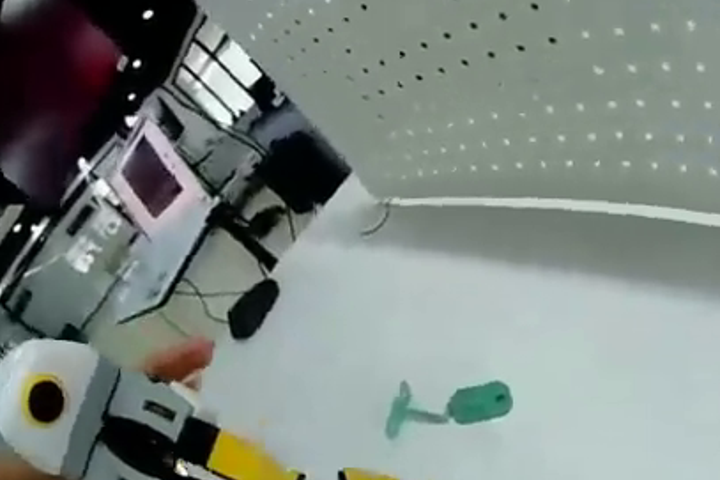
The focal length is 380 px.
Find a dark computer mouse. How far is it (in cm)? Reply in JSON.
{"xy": [253, 305], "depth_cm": 53.0}
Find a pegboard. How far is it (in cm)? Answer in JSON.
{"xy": [517, 27], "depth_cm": 17.6}
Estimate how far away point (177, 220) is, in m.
0.812
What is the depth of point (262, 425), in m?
0.382
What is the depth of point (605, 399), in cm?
17.7
